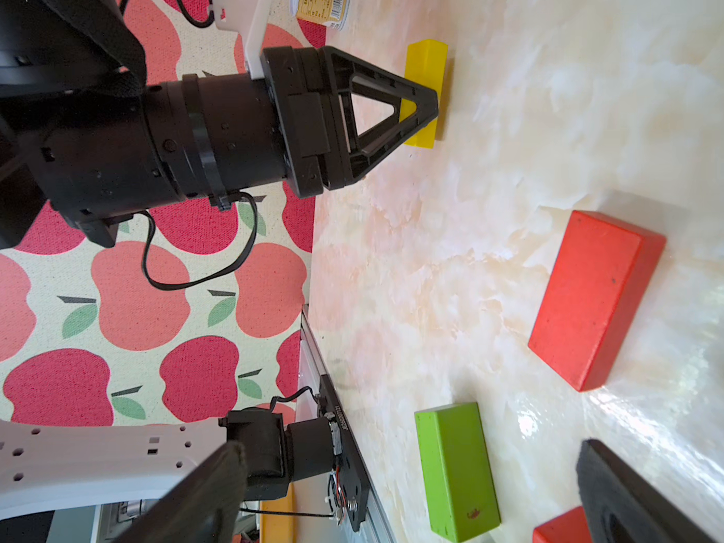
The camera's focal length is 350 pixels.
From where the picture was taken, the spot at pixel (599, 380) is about 124 mm away.
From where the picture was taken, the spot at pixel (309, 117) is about 172 mm away.
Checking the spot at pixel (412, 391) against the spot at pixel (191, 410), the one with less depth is the spot at pixel (412, 391).
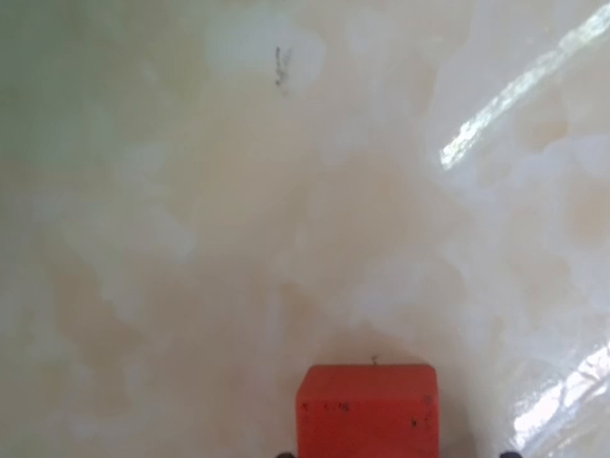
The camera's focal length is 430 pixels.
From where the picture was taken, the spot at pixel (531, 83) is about 83 mm away.
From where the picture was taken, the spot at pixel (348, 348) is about 101 mm away.
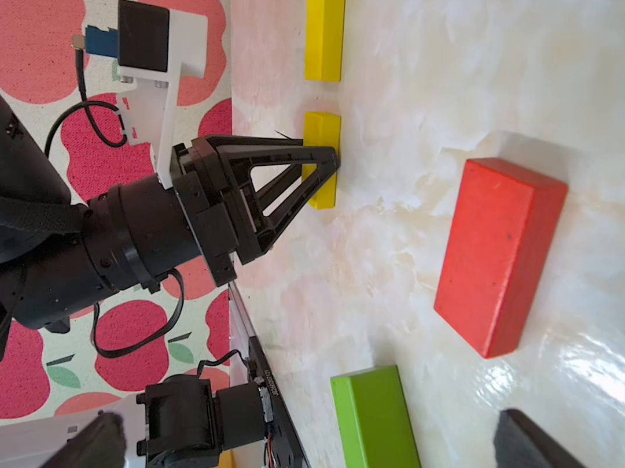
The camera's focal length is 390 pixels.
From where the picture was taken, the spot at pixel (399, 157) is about 198 mm away.
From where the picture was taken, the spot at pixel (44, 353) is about 687 mm away.
